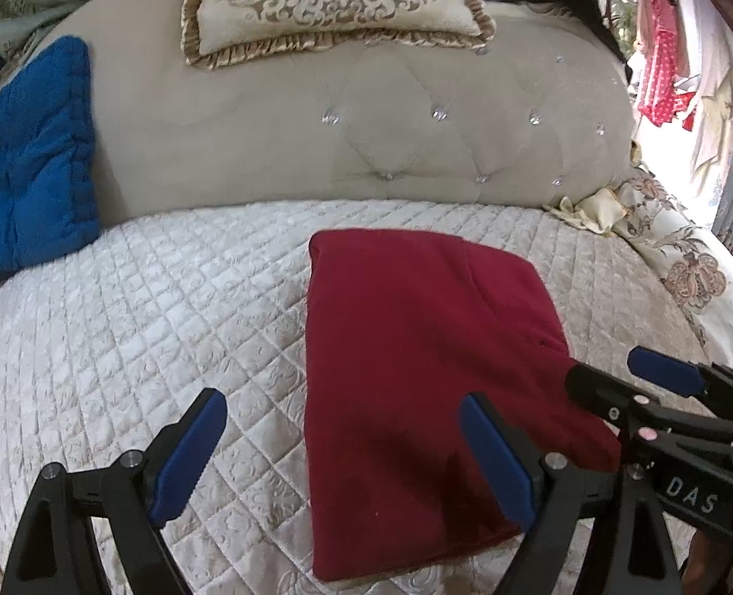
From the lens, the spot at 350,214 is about 16.6 in away.
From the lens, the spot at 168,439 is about 2.8 in away.
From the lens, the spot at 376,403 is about 6.3 in away.
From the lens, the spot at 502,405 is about 6.1 in away.
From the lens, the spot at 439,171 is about 17.5 in away.
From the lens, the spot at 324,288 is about 9.0 in away.
